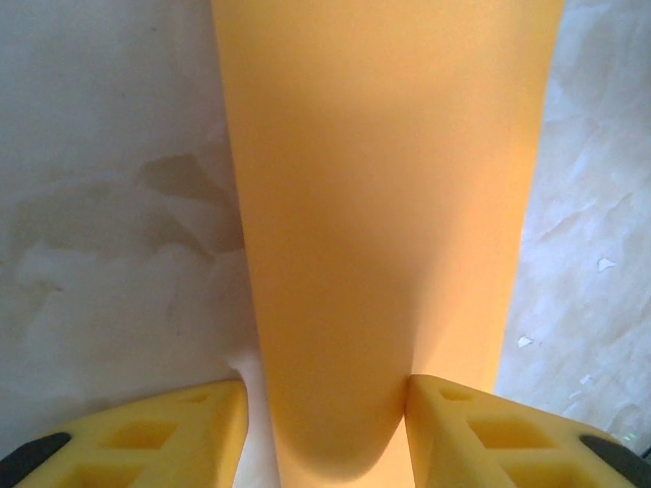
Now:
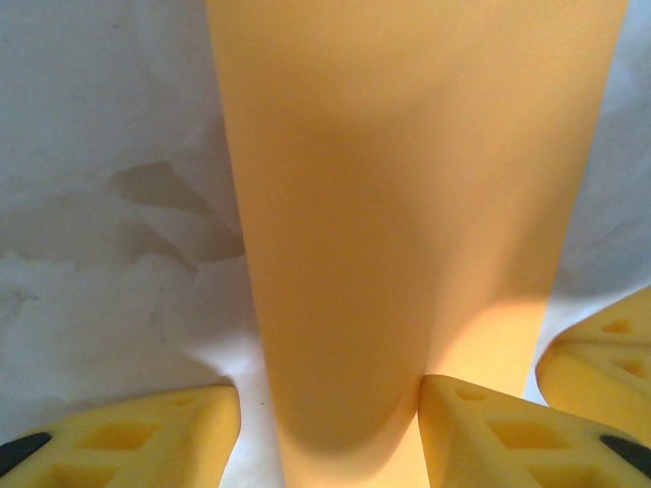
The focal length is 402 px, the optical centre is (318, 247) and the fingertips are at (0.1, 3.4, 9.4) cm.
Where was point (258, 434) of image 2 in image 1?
[263, 433]
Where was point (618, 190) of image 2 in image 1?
[560, 189]
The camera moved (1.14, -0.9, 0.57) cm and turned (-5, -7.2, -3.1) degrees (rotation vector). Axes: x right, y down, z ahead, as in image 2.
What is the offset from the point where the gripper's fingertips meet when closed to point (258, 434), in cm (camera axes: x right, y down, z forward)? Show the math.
Same point in image 1: (263, 433)
Lens distortion: small
Without the rotation = (263, 433) rotated by (5, 7.2, 3.1) degrees = (306, 389)
Parallax in x = 306 − 258 = 48 px
Pixels from centre = 306 − 318 = -12 px
Depth = (focal length × move right − pixels from centre × move ahead) / parallax = (402 × 1.14 − (-12) × 0.57) / 48 = (458.28 − (-6.84)) / 48 = 465.12 / 48 = 9.7 cm
Right of the camera = (x − centre x) × depth / focal length = (258 − 318) × 9.7 / 402 = -1.4 cm
Down from the camera = (y − centre y) × depth / focal length = (434 − 247) × 9.7 / 402 = 4.5 cm
Offset = (right, down, depth) − fingertips = (-1.4, 4.5, 9.7) − (0.1, 3.4, 9.4) = (-1.5, 1.1, 0.3) cm
Between the fingers? maybe
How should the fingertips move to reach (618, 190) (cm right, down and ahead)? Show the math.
Same point in image 1: (560, 189)
Lens distortion: small
Without the rotation = (560, 189) rotated by (5, 7.2, 3.1) degrees = (644, 162)
Parallax in y = 162 − 190 = -28 px
Pixels from centre = 162 − 247 = -85 px
Depth = (focal length × move down − pixels from centre × move ahead) / parallax = (402 × (-0.9) − (-85) × 0.57) / (-28) = (-361.8 − (-48.45)) / (-28) = -313.35 / (-28) = 11.2 cm
Right of the camera = (x − centre x) × depth / focal length = (618 − 318) × 11.2 / 402 = 8.4 cm
Down from the camera = (y − centre y) × depth / focal length = (190 − 247) × 11.2 / 402 = -1.6 cm
Offset = (right, down, depth) − fingertips = (8.4, -1.6, 11.2) − (0.1, 3.4, 9.4) = (8.3, -5.0, 1.8) cm
Between the fingers? no
